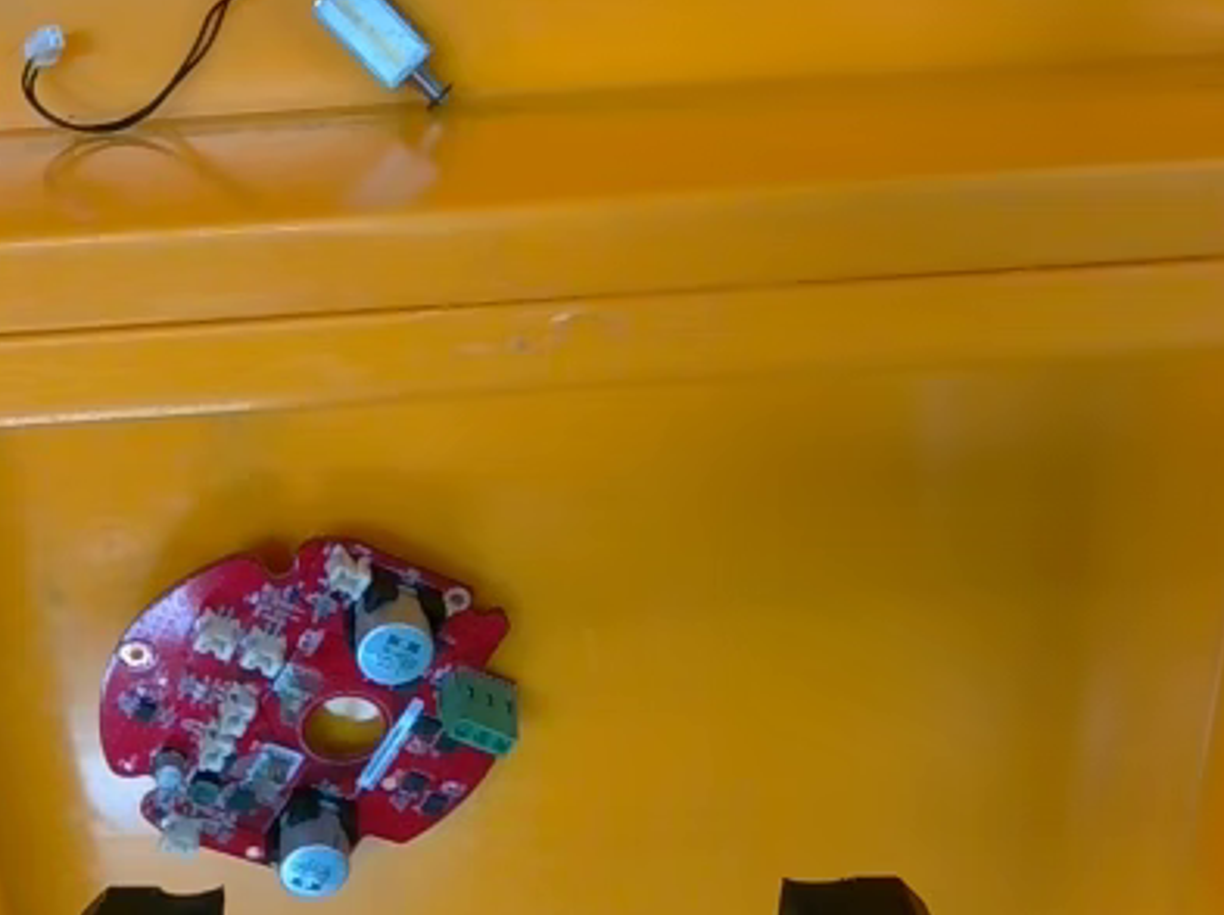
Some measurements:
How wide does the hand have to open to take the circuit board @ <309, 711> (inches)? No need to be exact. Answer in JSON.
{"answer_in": 4}
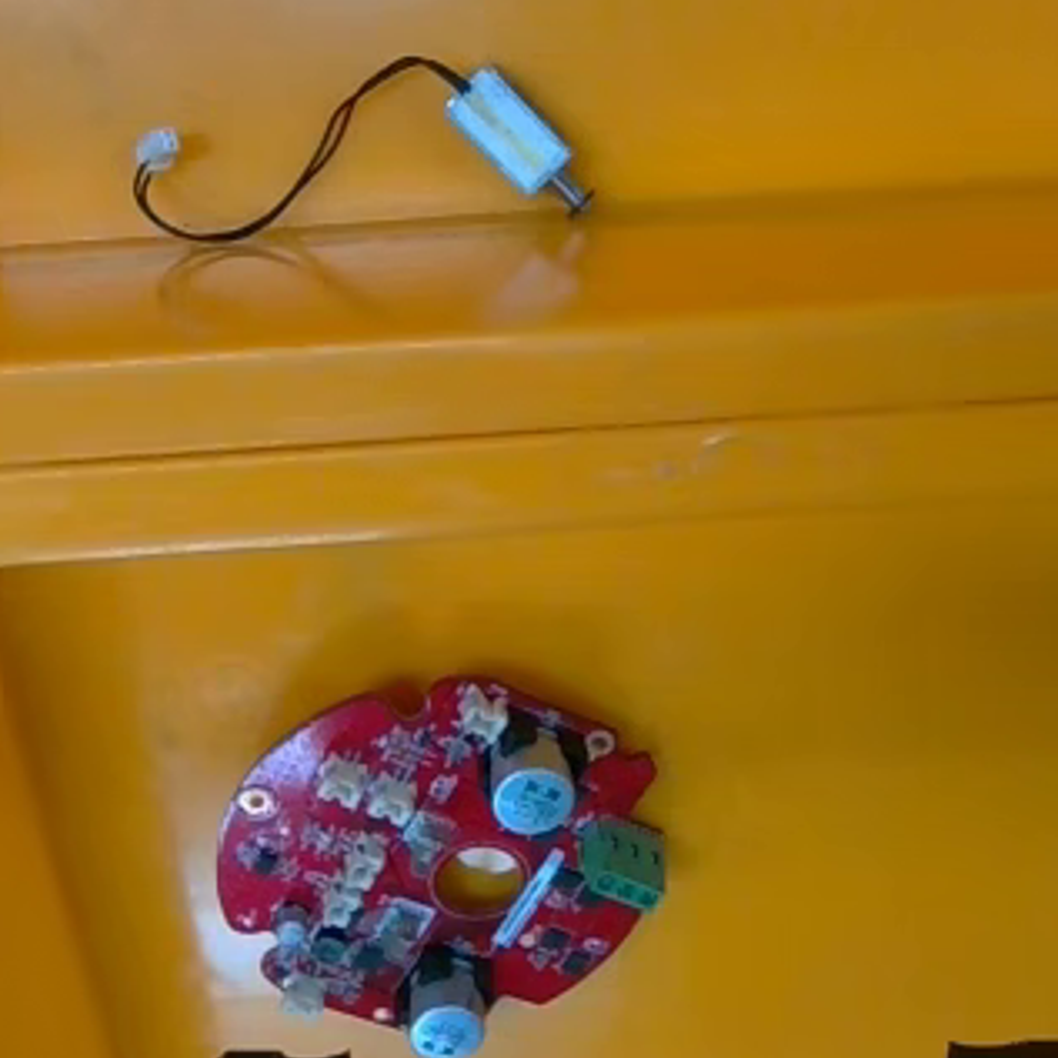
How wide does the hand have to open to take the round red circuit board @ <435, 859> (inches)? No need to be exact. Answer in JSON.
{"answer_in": 4}
